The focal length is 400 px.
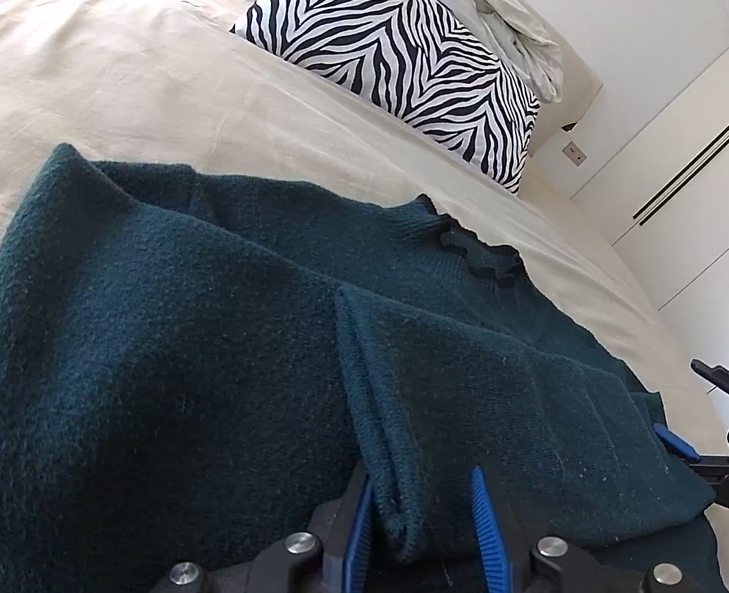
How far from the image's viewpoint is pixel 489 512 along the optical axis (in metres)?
0.080

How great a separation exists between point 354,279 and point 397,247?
0.051m

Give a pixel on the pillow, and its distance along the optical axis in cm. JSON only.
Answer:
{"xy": [397, 47], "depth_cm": 54.4}

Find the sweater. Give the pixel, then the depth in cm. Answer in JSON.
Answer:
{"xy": [166, 342], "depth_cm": 9.4}

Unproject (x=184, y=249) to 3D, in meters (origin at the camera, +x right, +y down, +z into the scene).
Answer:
(-0.060, -0.018, 0.121)

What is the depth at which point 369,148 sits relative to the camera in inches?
12.92

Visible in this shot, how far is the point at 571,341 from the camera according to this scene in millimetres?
275

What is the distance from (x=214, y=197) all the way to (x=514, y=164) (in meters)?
0.636

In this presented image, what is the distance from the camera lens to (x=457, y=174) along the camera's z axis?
47.0 centimetres

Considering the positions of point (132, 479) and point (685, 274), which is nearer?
point (132, 479)

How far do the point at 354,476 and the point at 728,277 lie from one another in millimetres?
1945

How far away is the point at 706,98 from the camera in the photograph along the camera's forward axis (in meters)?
1.385

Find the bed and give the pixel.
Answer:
(102,92)

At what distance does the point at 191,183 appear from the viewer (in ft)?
0.494

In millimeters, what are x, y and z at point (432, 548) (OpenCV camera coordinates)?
(16, 66, 88)

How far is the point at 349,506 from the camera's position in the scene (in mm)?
84

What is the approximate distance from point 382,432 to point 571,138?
87.71 inches

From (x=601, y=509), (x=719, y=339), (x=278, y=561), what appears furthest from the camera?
(x=719, y=339)

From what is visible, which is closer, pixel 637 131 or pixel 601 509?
pixel 601 509

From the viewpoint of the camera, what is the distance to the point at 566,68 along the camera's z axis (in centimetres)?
151.2
